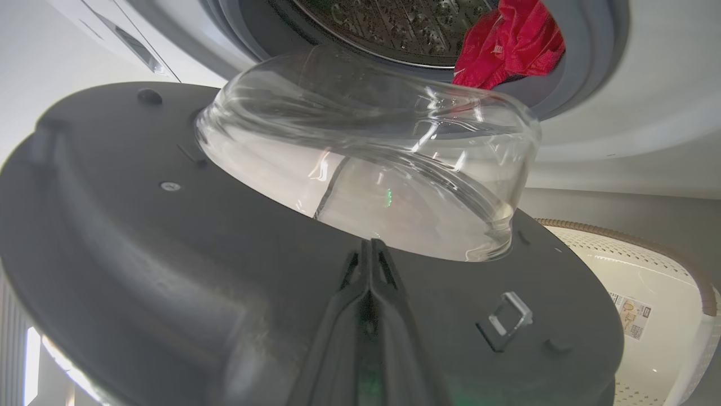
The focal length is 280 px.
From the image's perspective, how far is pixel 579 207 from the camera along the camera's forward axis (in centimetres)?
52.6

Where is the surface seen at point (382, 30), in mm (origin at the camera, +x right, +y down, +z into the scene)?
(31, -226, 354)

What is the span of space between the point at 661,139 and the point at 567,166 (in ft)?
0.43

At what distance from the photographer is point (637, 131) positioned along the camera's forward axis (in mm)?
248

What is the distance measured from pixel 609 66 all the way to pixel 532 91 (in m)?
0.07

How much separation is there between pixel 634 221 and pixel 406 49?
45.7 cm

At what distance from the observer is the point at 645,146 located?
25.7 cm

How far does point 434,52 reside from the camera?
37.5cm

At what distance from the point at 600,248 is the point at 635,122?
242 mm

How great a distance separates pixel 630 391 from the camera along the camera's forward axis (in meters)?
0.38

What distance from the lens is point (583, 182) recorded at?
0.40 metres

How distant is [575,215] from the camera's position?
1.735 ft

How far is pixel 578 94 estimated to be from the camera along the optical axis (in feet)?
0.86

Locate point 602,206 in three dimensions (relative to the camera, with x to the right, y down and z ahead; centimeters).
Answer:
(44.3, 0.5, 48.5)

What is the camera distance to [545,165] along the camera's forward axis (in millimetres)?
389

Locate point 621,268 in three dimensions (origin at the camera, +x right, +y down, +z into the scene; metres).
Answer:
(0.426, 0.105, 0.428)

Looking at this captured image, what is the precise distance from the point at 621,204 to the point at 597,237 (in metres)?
0.15
